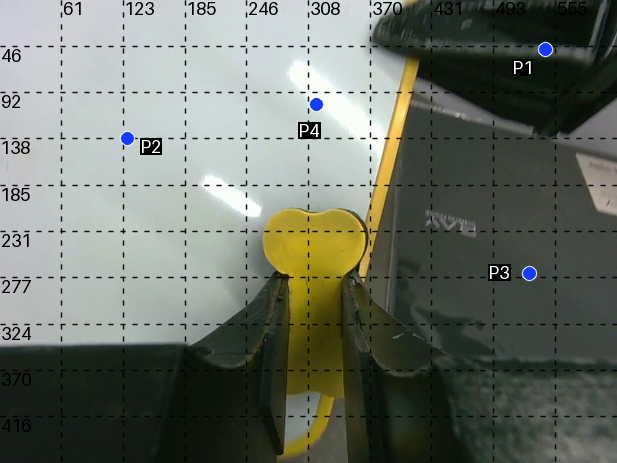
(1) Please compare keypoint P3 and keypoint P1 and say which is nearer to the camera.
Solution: keypoint P1
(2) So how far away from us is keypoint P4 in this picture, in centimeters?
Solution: 15.9 cm
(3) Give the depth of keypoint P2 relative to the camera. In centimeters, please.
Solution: 15.3 cm
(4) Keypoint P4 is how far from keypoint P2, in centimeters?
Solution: 7.9 cm
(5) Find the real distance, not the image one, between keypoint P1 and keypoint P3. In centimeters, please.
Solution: 18.5 cm
